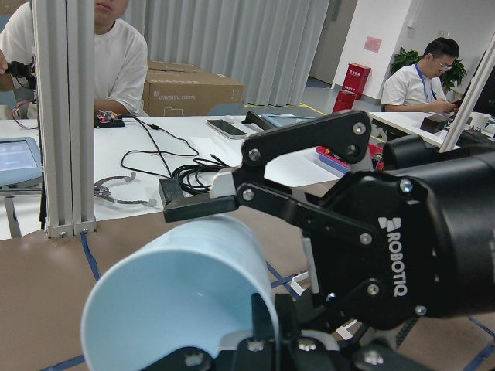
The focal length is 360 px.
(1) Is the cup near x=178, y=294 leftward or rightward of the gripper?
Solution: left
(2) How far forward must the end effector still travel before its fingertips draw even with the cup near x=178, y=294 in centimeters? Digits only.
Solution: 3.7
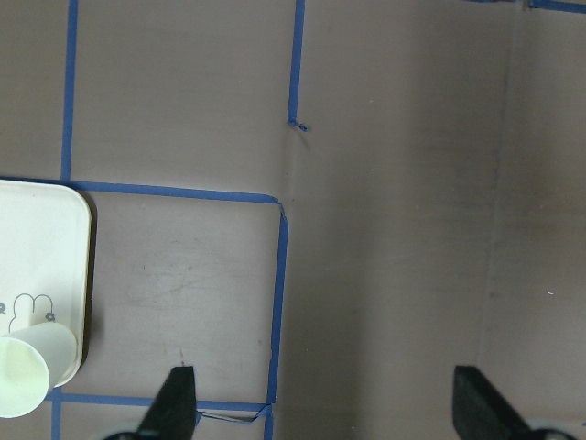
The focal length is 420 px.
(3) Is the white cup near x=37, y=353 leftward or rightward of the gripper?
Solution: left
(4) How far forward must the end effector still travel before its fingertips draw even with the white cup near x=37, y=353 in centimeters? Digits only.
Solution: 21.9
